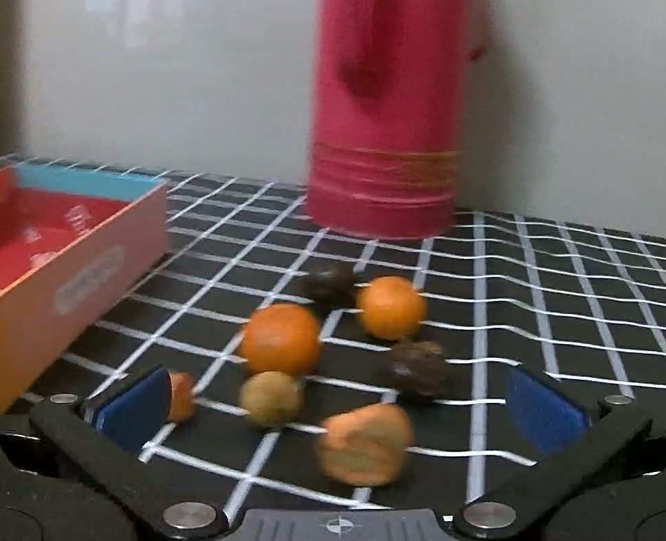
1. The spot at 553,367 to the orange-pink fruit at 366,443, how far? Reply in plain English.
As the crow flies, the spot at 553,367 to the orange-pink fruit at 366,443 is 0.151 meters.
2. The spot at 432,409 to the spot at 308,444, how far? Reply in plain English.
As the crow flies, the spot at 432,409 to the spot at 308,444 is 0.065 meters.
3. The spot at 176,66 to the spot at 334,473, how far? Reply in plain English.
As the crow flies, the spot at 176,66 to the spot at 334,473 is 0.554 meters.
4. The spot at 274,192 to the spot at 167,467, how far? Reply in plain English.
As the crow flies, the spot at 274,192 to the spot at 167,467 is 0.385 meters.
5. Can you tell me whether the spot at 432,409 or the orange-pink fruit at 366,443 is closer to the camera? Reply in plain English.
Comparing the spot at 432,409 and the orange-pink fruit at 366,443, the smaller distance from the camera belongs to the orange-pink fruit at 366,443.
